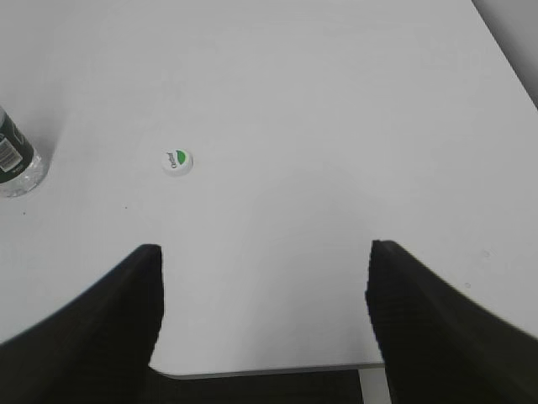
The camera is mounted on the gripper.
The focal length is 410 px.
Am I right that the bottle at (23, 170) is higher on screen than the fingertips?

yes

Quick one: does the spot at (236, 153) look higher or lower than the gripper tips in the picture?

higher

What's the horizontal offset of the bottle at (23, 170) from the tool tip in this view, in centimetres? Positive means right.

-22.8

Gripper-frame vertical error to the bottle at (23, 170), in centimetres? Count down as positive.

7.7

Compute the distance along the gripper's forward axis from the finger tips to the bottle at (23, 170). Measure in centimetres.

27.6

